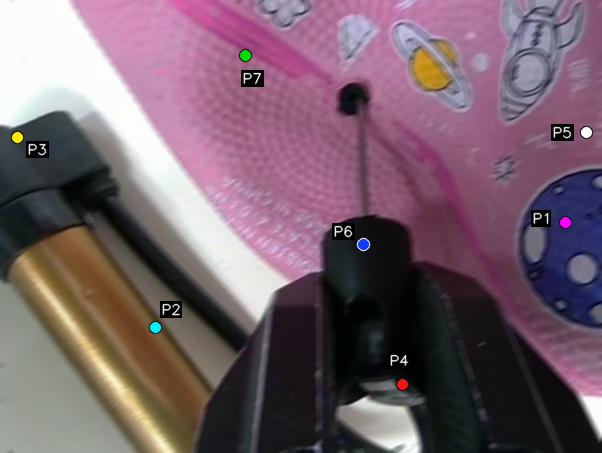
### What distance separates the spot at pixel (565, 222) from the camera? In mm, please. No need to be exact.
roughly 96 mm

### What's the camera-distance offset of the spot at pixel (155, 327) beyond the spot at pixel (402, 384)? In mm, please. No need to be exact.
roughly 85 mm

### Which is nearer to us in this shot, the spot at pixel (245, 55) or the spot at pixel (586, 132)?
the spot at pixel (586, 132)

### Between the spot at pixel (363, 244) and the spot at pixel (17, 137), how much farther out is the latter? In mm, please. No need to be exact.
roughly 81 mm

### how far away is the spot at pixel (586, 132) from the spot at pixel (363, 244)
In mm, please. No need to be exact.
roughly 43 mm

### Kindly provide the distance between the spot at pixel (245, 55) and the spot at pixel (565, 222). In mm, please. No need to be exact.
roughly 74 mm

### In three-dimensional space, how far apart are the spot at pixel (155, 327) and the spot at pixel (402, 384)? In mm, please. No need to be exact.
roughly 105 mm

